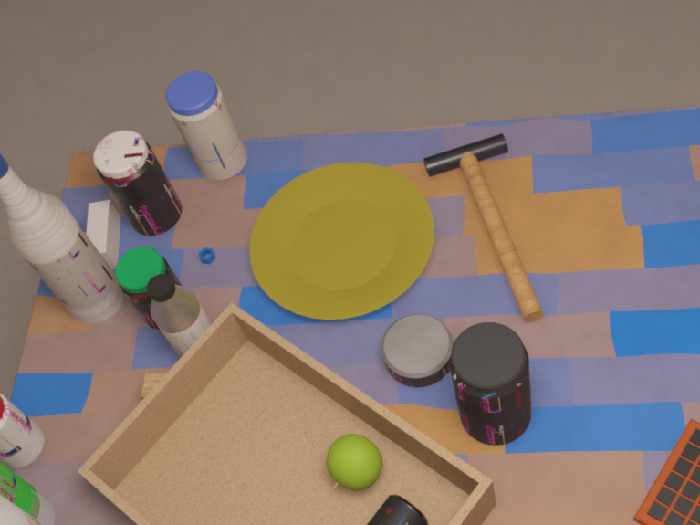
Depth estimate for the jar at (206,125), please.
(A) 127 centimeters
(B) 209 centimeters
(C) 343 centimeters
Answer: (A) 127 centimeters
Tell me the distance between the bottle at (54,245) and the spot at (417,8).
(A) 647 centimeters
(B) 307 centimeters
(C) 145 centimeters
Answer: (C) 145 centimeters
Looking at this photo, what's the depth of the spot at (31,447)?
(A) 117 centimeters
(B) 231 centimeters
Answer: (A) 117 centimeters
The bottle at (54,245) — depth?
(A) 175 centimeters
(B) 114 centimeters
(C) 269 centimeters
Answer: (B) 114 centimeters
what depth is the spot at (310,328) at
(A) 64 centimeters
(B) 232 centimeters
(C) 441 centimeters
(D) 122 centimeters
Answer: (D) 122 centimeters
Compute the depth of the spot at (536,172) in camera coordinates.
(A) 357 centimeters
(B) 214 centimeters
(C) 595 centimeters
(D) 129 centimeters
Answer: (D) 129 centimeters
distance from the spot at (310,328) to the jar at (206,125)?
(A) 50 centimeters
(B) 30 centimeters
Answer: (B) 30 centimeters
